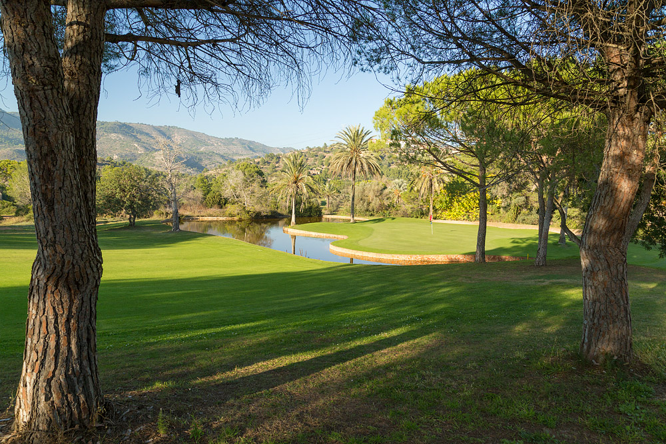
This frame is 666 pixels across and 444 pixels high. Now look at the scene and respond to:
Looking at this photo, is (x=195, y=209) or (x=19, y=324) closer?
(x=19, y=324)

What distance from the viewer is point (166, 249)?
72.0 ft

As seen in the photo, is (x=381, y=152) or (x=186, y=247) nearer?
(x=186, y=247)

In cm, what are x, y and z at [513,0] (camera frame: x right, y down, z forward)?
(212, -260, 456)

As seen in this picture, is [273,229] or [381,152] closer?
[381,152]

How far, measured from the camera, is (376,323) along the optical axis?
6.94 metres

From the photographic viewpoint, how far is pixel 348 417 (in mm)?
3188

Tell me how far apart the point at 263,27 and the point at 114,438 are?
393 cm

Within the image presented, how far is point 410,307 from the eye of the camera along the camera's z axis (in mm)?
8422

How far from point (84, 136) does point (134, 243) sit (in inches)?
940

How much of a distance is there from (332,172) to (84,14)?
4026cm

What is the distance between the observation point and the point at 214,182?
58.0m

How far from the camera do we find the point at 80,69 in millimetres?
2824

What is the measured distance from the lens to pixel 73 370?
2.69 m

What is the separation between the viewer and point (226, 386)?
12.5 feet

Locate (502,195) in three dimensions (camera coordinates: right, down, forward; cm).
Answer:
(1560, -245, 3575)

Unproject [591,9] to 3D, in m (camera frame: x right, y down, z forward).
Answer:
(2.59, -2.13, 3.90)

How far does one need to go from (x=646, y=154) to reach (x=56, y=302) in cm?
1015

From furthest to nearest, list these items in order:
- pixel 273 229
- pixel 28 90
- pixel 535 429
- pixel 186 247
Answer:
1. pixel 273 229
2. pixel 186 247
3. pixel 535 429
4. pixel 28 90

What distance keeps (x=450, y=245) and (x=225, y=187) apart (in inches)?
1371

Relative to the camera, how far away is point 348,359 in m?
4.71

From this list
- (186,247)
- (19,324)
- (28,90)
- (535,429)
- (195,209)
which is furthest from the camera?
(195,209)

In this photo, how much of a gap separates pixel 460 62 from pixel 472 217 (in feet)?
128
